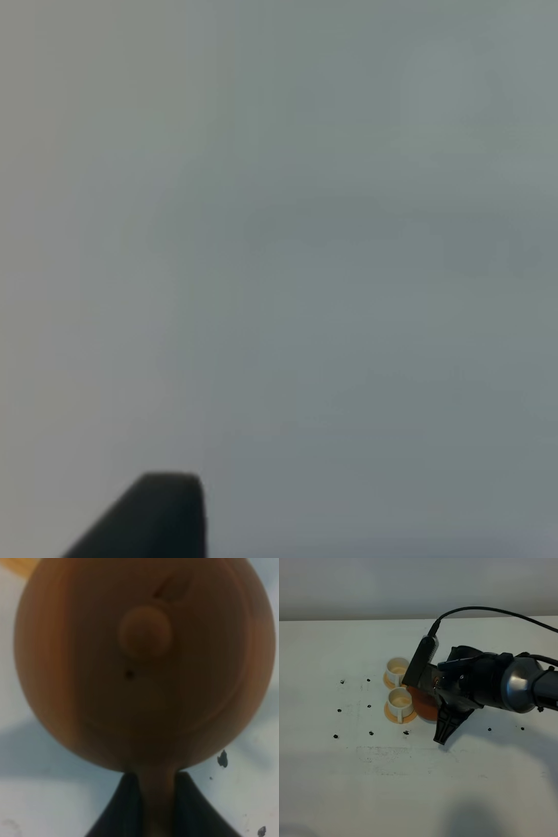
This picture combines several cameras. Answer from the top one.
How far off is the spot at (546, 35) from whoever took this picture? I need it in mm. 398 millimeters.
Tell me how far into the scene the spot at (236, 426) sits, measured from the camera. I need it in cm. 32.0 centimeters, roughly.
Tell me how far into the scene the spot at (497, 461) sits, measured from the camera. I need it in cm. The depth is 31.1 centimeters.
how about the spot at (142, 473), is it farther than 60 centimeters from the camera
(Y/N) N
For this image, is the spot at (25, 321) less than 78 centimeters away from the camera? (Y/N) Y
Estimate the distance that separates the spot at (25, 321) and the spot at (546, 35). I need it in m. roughly 0.187 meters
